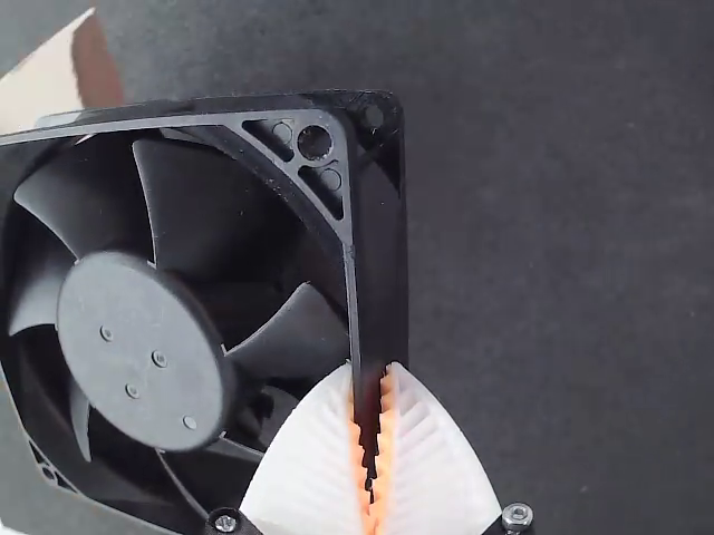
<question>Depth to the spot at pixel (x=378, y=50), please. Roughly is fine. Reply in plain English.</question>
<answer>Maybe 38 cm.</answer>
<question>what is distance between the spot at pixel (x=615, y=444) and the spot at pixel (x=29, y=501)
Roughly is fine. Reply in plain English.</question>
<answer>63 cm</answer>
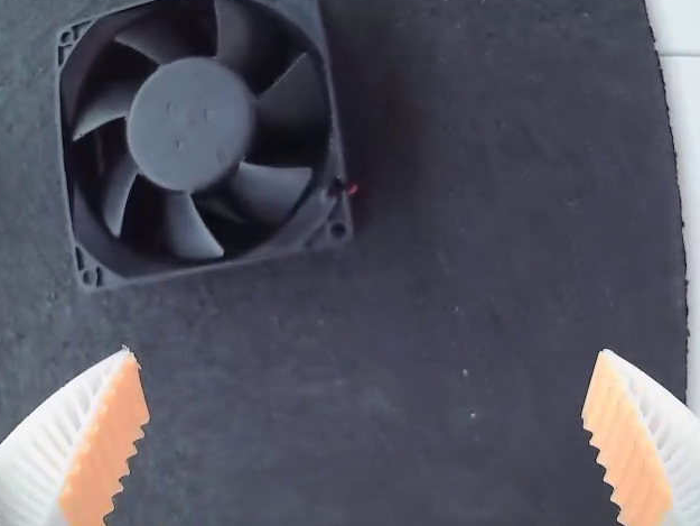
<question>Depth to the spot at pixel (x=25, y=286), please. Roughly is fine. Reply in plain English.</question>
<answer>Maybe 22 cm.</answer>
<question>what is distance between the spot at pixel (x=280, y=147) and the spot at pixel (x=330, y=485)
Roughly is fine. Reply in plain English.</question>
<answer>13 cm</answer>
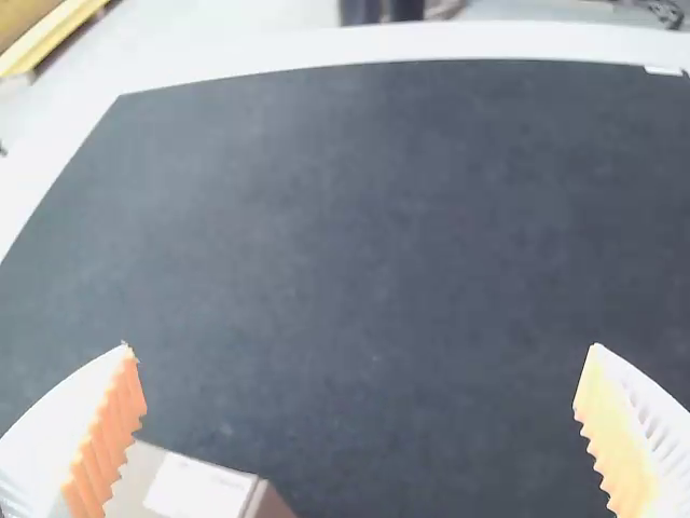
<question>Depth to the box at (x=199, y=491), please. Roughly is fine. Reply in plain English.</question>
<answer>Maybe 34 cm.</answer>
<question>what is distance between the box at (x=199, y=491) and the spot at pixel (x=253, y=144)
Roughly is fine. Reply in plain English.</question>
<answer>54 cm</answer>
